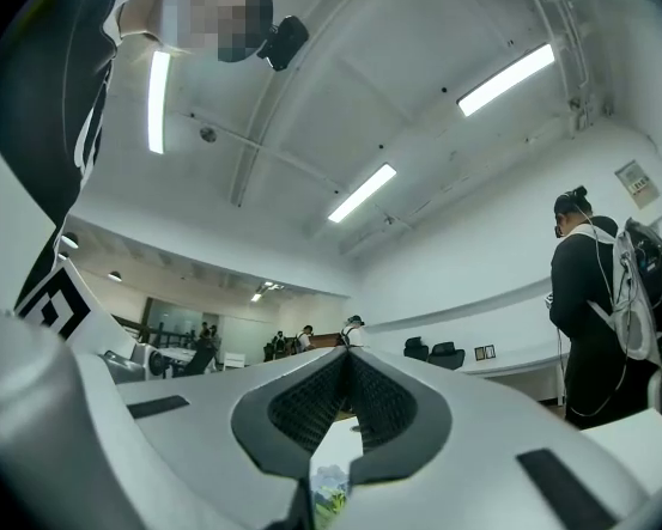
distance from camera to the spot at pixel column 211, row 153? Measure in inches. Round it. 90
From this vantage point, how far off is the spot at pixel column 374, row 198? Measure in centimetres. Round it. 282
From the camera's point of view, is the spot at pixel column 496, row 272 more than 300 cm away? no
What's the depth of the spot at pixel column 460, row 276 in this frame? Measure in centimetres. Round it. 218
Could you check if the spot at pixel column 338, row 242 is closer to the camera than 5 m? yes
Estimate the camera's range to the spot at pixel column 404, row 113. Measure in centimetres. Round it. 157
